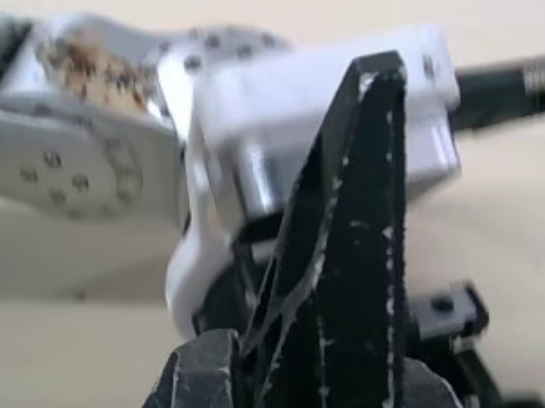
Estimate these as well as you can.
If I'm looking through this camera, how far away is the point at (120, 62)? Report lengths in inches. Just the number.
8.7
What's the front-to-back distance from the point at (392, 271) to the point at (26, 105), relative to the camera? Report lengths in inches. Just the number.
5.9
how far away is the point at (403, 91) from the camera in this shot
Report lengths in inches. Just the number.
2.8
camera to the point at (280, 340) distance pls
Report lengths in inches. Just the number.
2.7
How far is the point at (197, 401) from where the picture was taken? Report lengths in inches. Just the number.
2.7
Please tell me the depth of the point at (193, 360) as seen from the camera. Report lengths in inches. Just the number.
3.0
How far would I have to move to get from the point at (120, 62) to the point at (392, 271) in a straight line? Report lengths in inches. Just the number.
6.8
